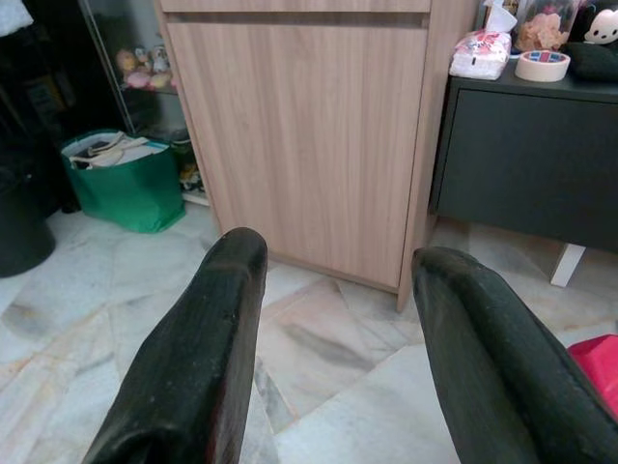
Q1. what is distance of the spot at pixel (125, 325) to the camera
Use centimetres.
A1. 104.1 centimetres or so.

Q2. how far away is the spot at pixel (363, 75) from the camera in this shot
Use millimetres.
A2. Approximately 683 millimetres.

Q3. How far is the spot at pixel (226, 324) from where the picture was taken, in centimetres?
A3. It's roughly 6.3 centimetres from the lens.

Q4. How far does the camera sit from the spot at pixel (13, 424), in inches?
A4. Its depth is about 33.4 inches.

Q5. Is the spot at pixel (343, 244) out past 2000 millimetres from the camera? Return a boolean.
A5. False

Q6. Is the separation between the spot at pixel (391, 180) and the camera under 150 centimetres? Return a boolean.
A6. True

